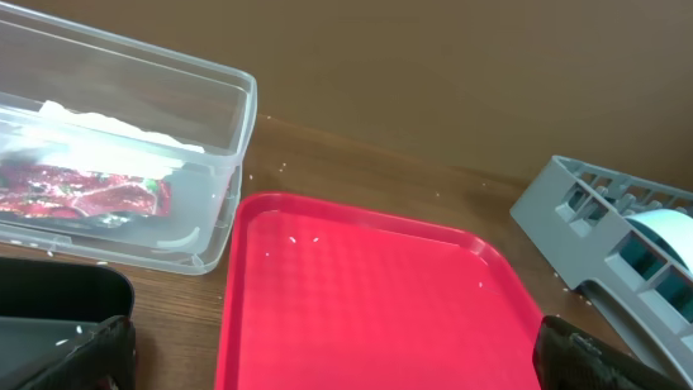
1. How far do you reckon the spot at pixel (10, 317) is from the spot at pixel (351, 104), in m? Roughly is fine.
0.47 m
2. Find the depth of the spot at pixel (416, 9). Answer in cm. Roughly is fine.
54 cm
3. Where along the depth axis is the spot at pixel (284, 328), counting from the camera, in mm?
300 mm
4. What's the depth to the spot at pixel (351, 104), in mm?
604 mm
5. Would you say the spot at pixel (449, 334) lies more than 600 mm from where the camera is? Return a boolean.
false
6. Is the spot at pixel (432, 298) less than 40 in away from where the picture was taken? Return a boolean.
true
